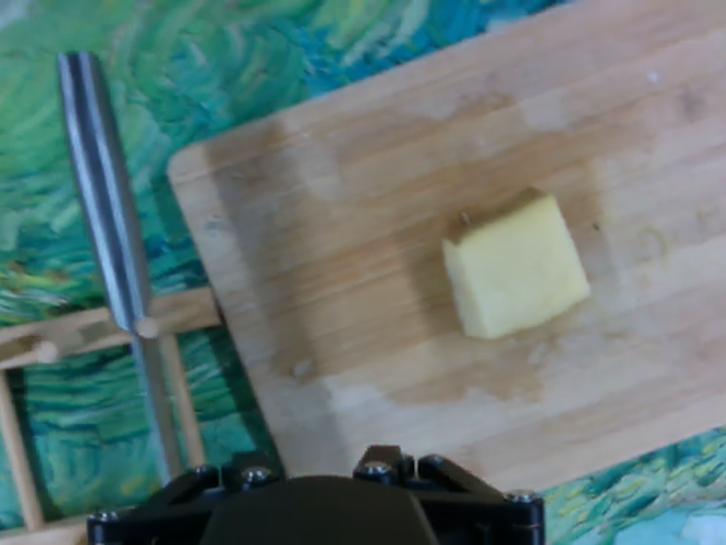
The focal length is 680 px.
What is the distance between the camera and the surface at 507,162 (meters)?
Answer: 0.365 m
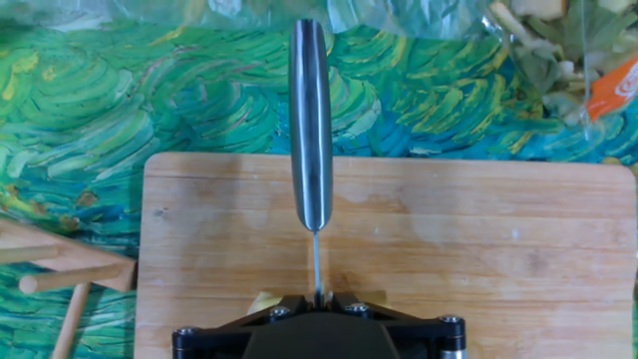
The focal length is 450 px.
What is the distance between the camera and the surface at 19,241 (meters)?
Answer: 0.300 m
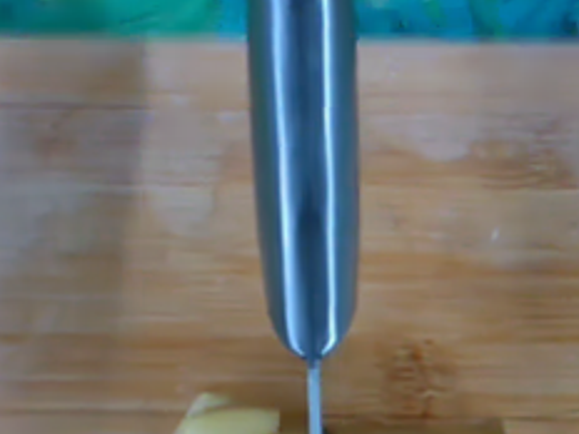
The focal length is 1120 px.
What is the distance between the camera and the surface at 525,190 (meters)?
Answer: 0.280 m
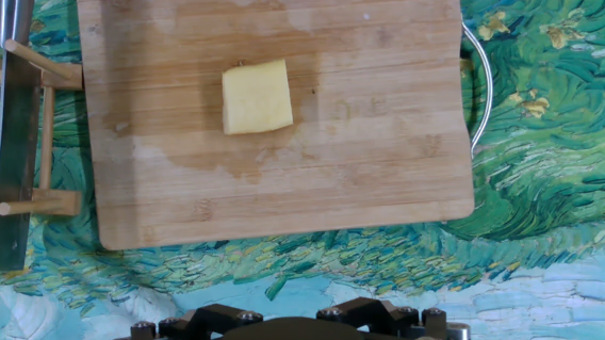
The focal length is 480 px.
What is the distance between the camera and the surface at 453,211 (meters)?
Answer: 0.441 m
